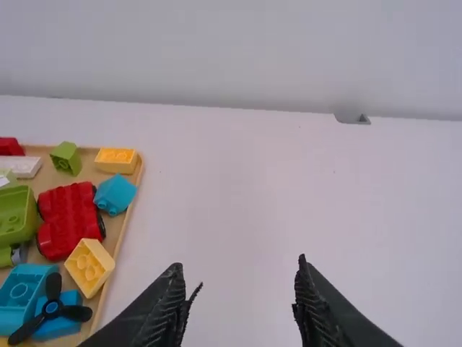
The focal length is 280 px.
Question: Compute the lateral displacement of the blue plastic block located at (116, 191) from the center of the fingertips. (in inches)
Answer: Left: 6 in

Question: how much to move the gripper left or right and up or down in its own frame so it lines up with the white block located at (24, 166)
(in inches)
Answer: Left: 11 in; down: 3 in

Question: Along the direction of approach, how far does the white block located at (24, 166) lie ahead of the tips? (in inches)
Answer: 10 in

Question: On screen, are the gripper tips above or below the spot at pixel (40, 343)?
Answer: Above

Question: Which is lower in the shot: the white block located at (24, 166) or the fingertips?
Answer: The fingertips

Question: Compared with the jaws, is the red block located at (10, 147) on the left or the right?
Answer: Left

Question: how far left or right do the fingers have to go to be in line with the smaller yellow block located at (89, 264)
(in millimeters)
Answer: Left: 141 mm

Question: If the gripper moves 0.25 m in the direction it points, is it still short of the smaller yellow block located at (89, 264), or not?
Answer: Nope

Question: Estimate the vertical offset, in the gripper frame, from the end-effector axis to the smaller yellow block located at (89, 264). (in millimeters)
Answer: Down: 119 mm

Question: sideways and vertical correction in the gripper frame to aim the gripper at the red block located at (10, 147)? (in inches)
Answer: Left: 12 in; down: 2 in

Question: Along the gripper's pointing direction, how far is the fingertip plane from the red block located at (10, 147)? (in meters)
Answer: 0.28 m

